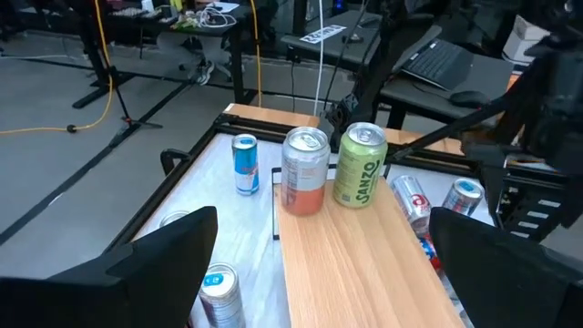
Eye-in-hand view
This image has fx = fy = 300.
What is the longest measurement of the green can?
approx. 128 millimetres
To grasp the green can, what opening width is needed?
approx. 59 millimetres
